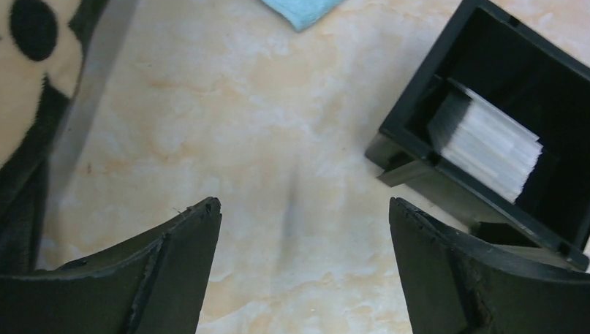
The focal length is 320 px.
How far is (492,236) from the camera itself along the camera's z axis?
0.22 meters

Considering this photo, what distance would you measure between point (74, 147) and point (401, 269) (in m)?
0.24

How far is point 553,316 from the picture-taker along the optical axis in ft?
0.16

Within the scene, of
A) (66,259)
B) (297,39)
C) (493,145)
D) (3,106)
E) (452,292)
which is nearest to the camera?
(452,292)

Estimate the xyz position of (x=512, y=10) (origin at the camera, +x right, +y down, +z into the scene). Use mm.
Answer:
(209, -150, 293)

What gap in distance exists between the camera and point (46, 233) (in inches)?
8.92

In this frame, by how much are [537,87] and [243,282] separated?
0.834 ft

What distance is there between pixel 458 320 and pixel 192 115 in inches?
8.86

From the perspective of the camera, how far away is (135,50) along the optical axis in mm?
258

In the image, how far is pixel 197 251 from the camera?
0.389 feet

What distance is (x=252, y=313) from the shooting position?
22.6 centimetres

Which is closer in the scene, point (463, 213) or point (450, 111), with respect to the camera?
point (450, 111)

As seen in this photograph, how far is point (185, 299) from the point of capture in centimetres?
10.8

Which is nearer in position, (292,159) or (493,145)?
(493,145)

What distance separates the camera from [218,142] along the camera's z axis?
0.25m

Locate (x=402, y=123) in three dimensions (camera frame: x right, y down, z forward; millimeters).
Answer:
(61, -24, 177)

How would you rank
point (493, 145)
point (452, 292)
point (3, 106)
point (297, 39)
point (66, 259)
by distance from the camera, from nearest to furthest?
point (452, 292) → point (3, 106) → point (493, 145) → point (66, 259) → point (297, 39)

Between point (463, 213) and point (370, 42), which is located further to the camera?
point (370, 42)

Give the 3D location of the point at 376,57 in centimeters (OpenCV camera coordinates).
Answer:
(7.2, -9.6, 27.3)

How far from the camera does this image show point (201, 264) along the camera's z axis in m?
0.12

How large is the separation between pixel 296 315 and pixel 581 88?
0.25 m

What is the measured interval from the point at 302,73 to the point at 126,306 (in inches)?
8.88

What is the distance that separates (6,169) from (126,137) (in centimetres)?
7.7
